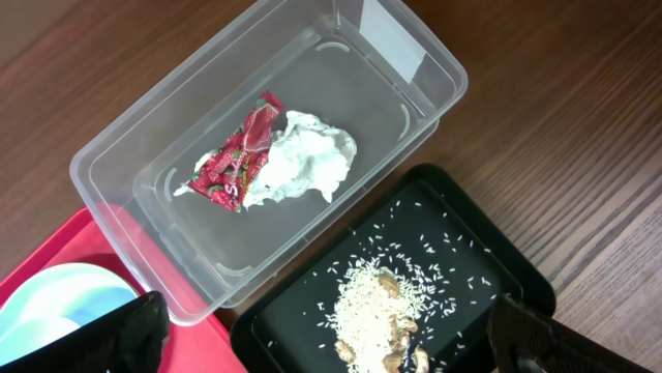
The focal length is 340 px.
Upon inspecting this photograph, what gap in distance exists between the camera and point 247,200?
1.141ft

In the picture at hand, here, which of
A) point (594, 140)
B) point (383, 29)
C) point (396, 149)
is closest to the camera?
point (396, 149)

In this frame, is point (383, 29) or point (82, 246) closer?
point (383, 29)

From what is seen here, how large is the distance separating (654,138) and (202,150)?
498mm

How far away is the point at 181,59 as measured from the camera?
41.3 cm

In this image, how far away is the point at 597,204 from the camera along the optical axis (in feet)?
1.155

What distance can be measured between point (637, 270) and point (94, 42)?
2.218 ft

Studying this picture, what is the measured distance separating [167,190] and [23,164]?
19.2 cm

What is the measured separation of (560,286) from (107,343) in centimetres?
40.0

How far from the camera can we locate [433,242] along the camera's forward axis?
357mm

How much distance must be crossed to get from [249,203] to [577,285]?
348 mm

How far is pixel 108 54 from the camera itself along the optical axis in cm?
42.1

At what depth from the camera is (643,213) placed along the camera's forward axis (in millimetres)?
348

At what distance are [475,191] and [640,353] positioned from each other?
8.62 inches

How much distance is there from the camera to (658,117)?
1.189ft

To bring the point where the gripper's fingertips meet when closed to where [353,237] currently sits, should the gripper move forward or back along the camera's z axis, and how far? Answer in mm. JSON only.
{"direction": "forward", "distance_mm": 268}

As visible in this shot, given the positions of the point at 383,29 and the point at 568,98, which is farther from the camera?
the point at 568,98

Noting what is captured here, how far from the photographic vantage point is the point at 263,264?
0.293 meters

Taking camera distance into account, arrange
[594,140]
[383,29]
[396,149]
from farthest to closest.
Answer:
[594,140] → [383,29] → [396,149]

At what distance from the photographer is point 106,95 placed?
412 mm

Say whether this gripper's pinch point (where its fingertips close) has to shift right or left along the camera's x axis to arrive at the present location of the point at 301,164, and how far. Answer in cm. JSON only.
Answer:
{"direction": "left", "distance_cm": 2.8}

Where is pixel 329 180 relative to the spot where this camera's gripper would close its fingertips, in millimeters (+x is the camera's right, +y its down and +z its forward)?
(2, -40, 265)

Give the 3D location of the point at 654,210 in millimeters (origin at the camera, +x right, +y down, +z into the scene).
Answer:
(341, 27, 347)

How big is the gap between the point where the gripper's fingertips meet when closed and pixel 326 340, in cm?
28.3

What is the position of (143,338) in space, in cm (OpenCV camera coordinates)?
(-4.6, 3.8, 8.2)

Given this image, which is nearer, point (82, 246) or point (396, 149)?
point (396, 149)

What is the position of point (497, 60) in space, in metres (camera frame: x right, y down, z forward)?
(0.195, -0.144, 0.385)
